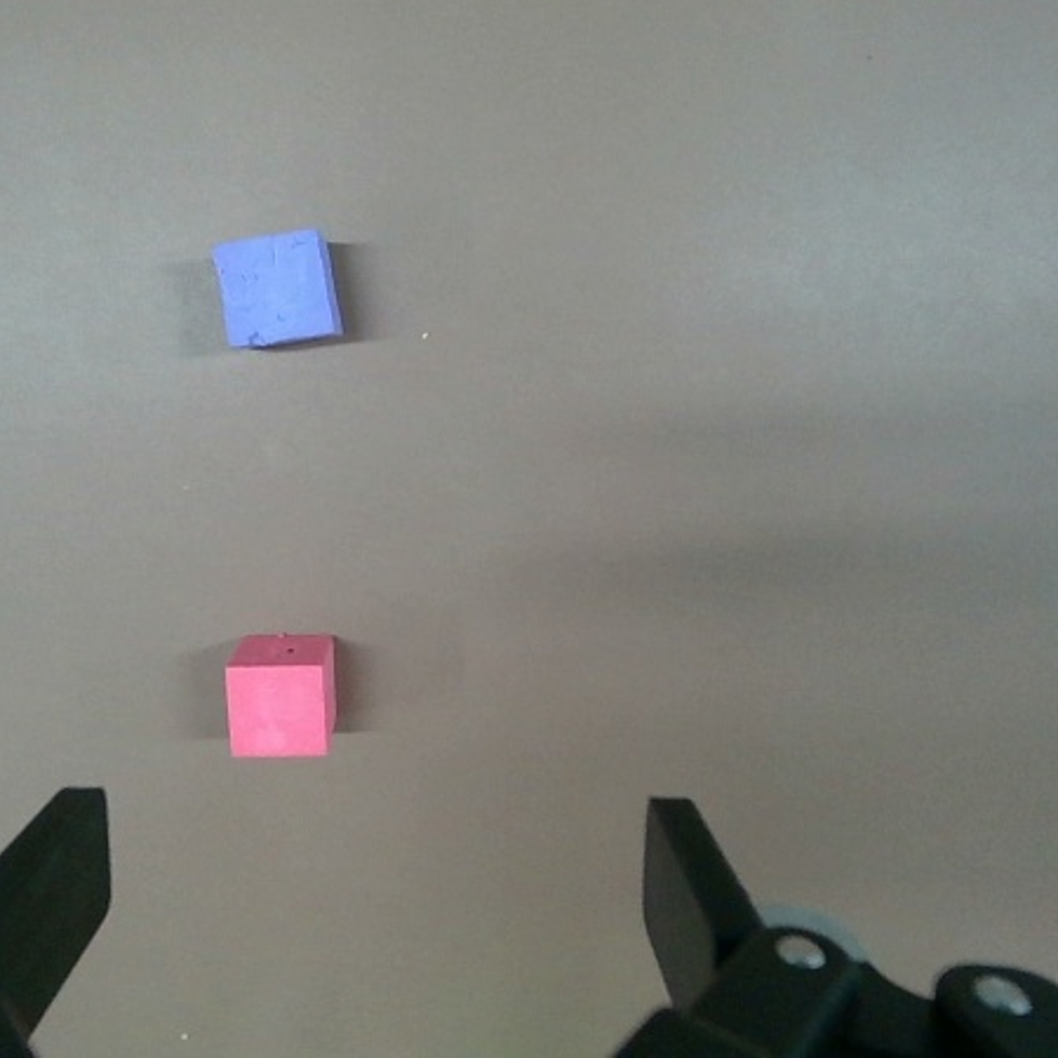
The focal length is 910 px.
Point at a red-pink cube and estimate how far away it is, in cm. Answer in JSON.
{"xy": [283, 694], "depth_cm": 55.9}
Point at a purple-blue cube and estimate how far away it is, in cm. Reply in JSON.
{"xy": [278, 292], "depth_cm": 51.6}
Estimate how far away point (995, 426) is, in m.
0.593
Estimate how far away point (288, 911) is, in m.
0.643
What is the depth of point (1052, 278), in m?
0.578
